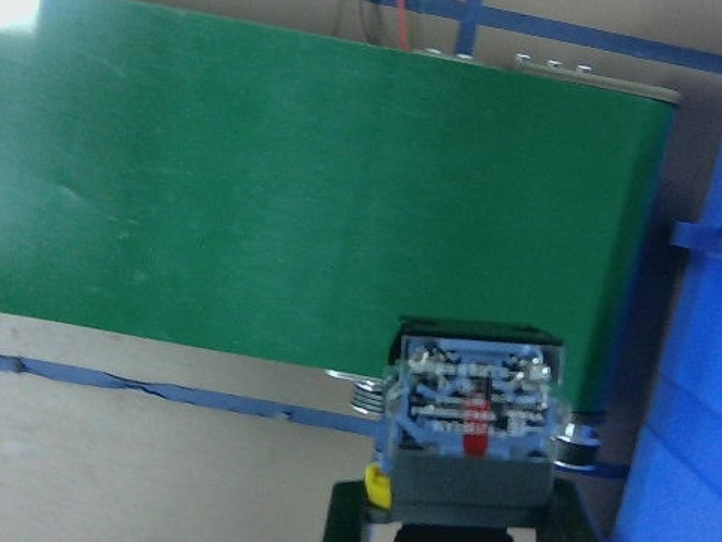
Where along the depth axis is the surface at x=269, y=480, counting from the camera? 16.1 inches
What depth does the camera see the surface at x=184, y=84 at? 12.5 inches
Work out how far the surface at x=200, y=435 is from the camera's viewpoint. 16.0 inches
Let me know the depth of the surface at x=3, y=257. 12.9 inches
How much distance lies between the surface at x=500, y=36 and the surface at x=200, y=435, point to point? 11.0 inches
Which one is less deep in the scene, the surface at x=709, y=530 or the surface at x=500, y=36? the surface at x=709, y=530
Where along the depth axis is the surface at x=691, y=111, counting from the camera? 14.7 inches
